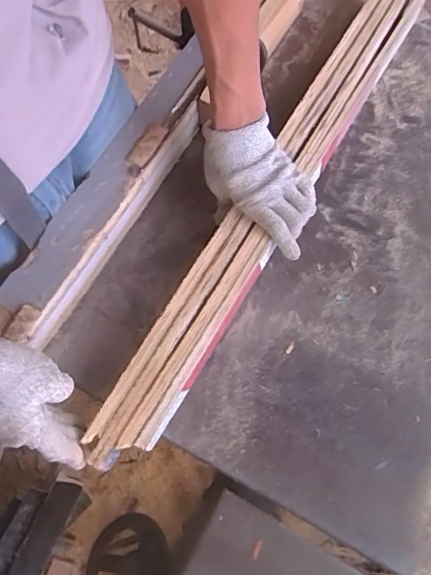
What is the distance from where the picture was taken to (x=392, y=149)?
66.6 cm

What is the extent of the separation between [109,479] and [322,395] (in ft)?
2.60

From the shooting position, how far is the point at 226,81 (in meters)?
0.47

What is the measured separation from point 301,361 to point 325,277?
4.52 inches

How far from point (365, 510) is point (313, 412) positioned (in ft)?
0.36

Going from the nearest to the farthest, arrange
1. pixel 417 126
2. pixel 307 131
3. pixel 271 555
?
pixel 271 555 → pixel 307 131 → pixel 417 126

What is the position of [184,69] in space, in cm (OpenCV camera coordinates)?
(-4.1, -29.3, 63.7)

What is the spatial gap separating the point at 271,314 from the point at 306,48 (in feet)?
1.45

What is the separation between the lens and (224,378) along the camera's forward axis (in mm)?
546

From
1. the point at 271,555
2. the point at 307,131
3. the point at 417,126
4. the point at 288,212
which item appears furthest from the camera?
the point at 417,126

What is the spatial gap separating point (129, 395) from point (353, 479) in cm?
25.5

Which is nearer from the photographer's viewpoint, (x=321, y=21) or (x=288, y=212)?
(x=288, y=212)

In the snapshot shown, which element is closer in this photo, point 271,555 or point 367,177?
point 271,555

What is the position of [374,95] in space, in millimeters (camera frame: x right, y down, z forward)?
(240, -289, 699)

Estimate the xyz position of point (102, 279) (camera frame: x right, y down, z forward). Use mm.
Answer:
(-139, -10, 593)

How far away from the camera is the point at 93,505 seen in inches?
45.10

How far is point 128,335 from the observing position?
565 millimetres

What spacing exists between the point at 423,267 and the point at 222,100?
332 mm

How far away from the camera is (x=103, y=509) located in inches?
44.66

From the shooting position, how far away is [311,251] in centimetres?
60.7

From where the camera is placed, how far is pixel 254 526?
491mm

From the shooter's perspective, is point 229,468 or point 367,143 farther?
point 367,143

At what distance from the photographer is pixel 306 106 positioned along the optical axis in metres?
0.62
